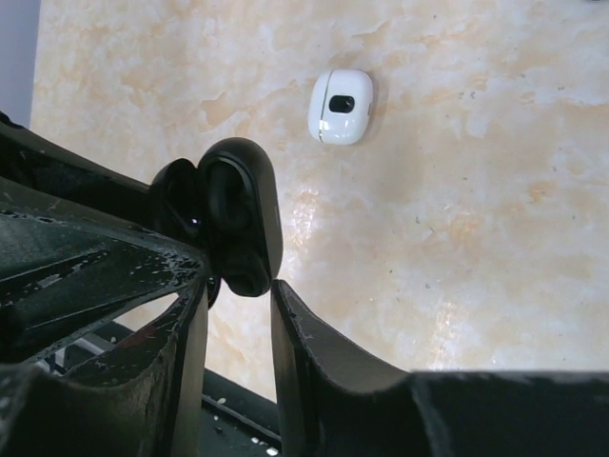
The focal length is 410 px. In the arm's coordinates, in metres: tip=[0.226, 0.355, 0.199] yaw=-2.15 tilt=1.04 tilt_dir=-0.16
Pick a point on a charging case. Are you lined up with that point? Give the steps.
Charging case: pixel (341, 102)
Going straight down, the gripper lands at: (257, 285)
Error right in the picture ≈ -0.022 m, ignoring height (the point only appears right of the landing spot because of the viewpoint)
Error up in the picture ≈ 0.117 m
Picture right, in the arm's axes = (cos(yaw), sin(yaw)) = (cos(-2.15), sin(-2.15)) = (-0.547, -0.837)
Picture up, in the arm's axes = (-sin(yaw), cos(yaw)) = (0.837, -0.547)
Move = error right * picture right + error up * picture up = -0.022 * (-0.547, -0.837) + 0.117 * (0.837, -0.547) = (0.110, -0.046) m
New position = tip + move = (0.226, 0.355) + (0.110, -0.046) = (0.336, 0.309) m
Length of the move = sqrt(0.110^2 + (-0.046)^2) = 0.119 m
Lined up (within 0.02 m)? 0.119 >= 0.02, so no
